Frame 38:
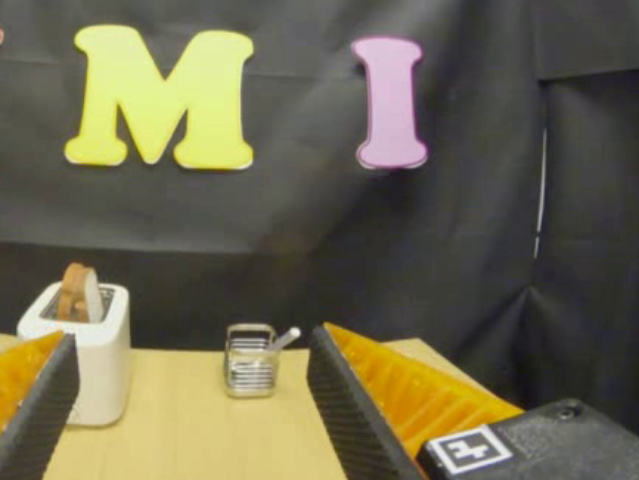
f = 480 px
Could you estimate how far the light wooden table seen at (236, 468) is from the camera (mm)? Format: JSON {"estimate_mm": 504}
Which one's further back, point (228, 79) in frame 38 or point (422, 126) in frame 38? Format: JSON {"estimate": "point (422, 126) in frame 38"}
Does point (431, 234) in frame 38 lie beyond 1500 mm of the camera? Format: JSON {"estimate": false}
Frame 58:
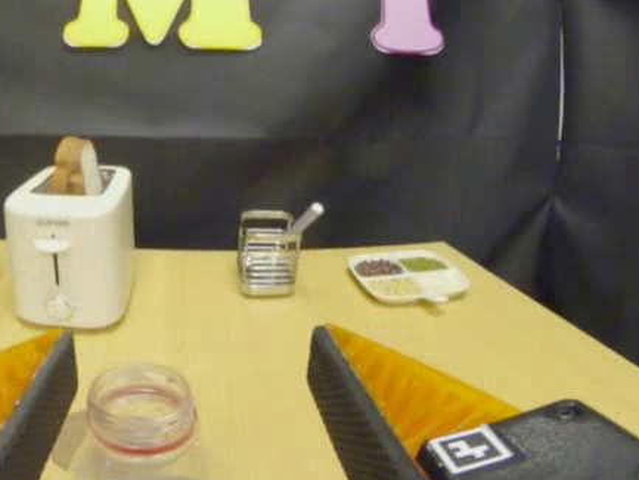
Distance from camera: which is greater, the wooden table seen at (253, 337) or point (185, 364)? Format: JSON {"estimate": "wooden table seen at (253, 337)"}
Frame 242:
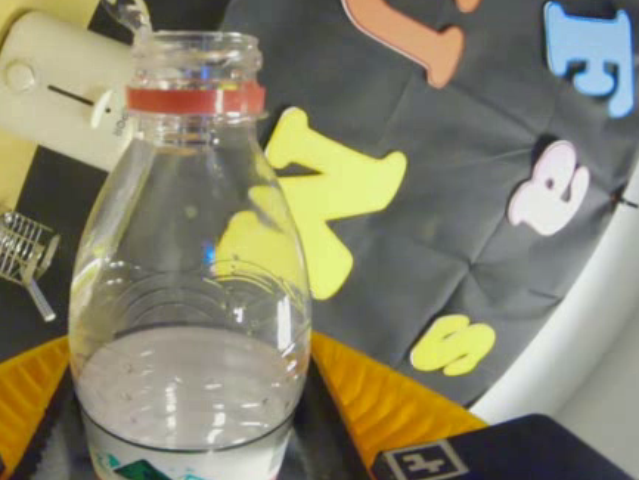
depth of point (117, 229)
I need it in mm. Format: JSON {"estimate_mm": 96}
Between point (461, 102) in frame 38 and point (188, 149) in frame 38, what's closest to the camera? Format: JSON {"estimate": "point (188, 149) in frame 38"}
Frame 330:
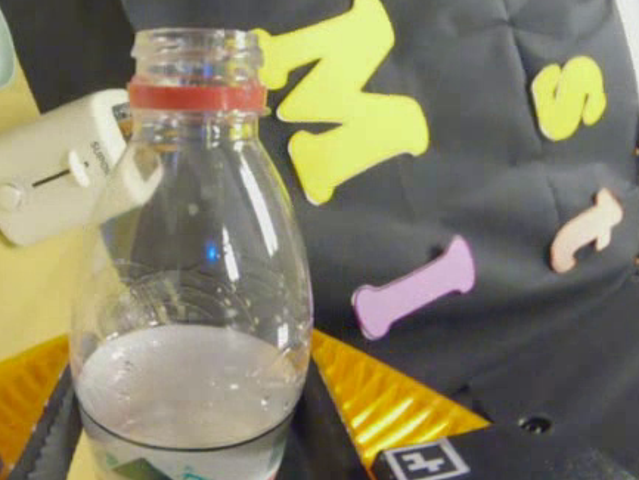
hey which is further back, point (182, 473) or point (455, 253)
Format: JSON {"estimate": "point (455, 253)"}
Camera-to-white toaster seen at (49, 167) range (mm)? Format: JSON {"estimate_mm": 386}
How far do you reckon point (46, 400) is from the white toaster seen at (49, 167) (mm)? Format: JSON {"estimate_mm": 361}
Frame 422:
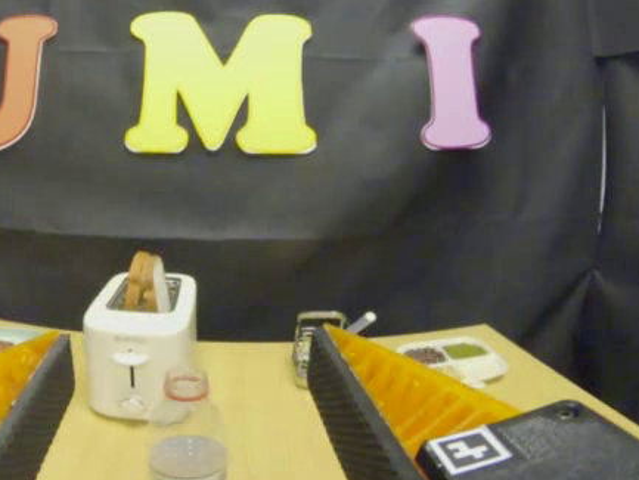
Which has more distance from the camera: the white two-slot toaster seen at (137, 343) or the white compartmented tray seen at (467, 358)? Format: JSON {"estimate": "white compartmented tray"}
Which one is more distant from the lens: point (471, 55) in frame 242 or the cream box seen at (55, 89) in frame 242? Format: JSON {"estimate": "point (471, 55) in frame 242"}
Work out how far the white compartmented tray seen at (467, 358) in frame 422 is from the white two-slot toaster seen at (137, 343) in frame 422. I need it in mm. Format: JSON {"estimate_mm": 509}
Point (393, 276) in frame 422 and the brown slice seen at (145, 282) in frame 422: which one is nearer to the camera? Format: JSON {"estimate": "brown slice seen at (145, 282) in frame 422"}
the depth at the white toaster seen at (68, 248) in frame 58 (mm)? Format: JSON {"estimate_mm": 426}
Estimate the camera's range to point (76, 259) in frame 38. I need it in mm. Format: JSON {"estimate_mm": 788}
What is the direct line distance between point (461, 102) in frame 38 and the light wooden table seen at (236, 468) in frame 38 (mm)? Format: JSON {"estimate_mm": 913}
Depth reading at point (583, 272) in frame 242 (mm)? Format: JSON {"estimate_mm": 1372}
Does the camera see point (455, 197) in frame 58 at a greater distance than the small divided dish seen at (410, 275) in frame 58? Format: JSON {"estimate": true}
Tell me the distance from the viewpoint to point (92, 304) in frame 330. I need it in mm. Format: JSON {"estimate_mm": 99}
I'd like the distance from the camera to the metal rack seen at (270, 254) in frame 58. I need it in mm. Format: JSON {"estimate_mm": 620}
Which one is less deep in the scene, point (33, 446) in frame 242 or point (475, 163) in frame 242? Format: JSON {"estimate": "point (33, 446) in frame 242"}
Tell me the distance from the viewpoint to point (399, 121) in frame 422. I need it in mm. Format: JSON {"estimate_mm": 883}
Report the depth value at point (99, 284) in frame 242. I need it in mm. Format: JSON {"estimate_mm": 97}
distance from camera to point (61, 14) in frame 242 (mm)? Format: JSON {"estimate_mm": 464}
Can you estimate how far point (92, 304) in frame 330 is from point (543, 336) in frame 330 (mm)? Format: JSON {"estimate_mm": 1366}
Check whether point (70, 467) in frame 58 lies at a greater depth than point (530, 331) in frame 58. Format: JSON {"estimate": false}
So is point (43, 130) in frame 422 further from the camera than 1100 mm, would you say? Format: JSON {"estimate": false}
